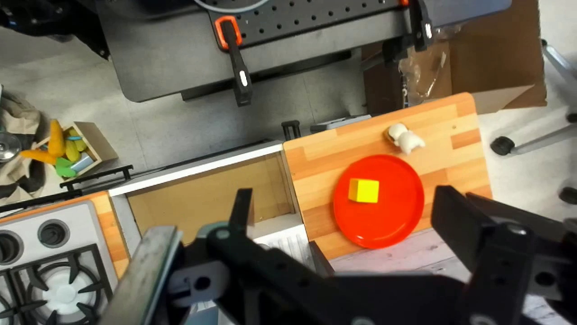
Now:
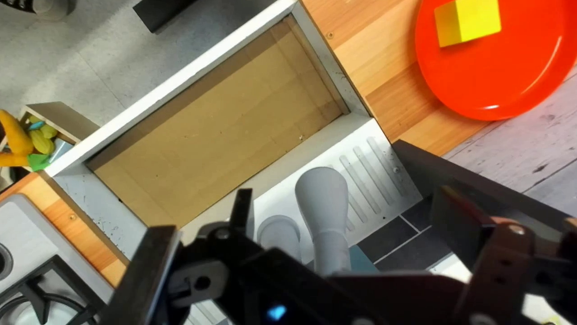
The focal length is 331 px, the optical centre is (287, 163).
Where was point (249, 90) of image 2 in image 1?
[241, 181]
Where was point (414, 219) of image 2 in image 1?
hidden
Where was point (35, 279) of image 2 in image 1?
[78, 254]
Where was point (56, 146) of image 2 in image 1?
[80, 158]
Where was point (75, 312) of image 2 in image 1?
[90, 282]
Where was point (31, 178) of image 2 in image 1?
[101, 194]
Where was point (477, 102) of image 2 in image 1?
[358, 234]
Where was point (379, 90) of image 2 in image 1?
[311, 210]
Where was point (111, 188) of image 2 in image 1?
[133, 211]
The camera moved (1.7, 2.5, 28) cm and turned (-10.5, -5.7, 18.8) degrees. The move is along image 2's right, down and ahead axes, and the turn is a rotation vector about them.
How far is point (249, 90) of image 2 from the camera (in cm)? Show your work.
Match in image 1: (241, 181)
Lens distortion: small
Without the rotation = (241, 181) rotated by (10.5, 5.7, -18.8) degrees = (272, 130)
Shift in y = 130 - 90 = 40 px
Pixels from centre = 130 - 163 = -33 px
Depth = (focal length · move down - pixels from centre · move ahead) / shift = (331 · 2.5 - (-33) · 28) / 40 = (827.5 - (-924)) / 40 = 1751.5 / 40 = 43.8 cm
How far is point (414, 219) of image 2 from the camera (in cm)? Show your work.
Match in image 1: hidden, so can't triangulate
Estimated depth ≈ 35.8 cm
